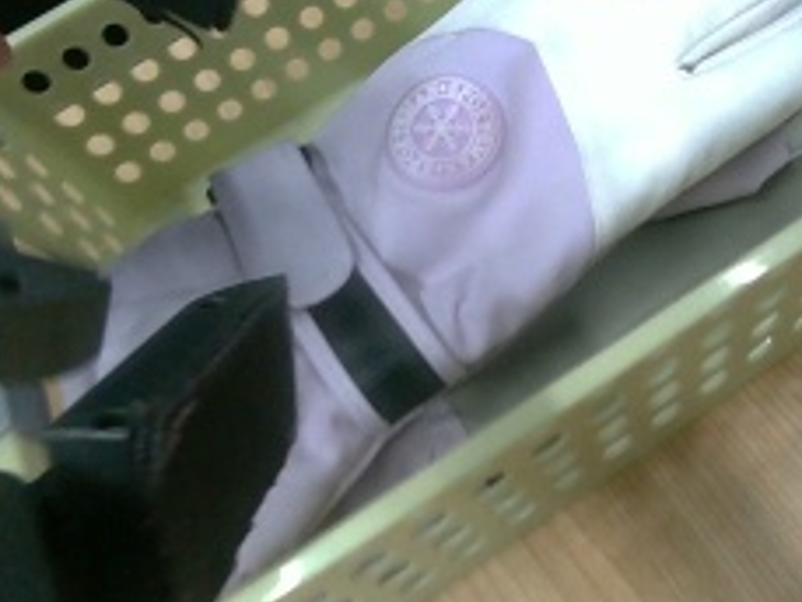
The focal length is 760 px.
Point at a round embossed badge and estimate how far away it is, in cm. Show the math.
Position in the image: (450, 117)
Edges: (390, 133), (502, 133)
Size in pixels = 502 - 390 = 112 px
Actual size ≈ 2.8 cm
Depth = focal length × actual size / size in pixels = 760 × 2.8 / 112 = 19.0 cm
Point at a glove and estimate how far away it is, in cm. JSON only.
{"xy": [670, 36], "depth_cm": 18.7}
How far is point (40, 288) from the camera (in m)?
0.098
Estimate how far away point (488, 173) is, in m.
0.187
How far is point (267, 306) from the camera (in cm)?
7.5
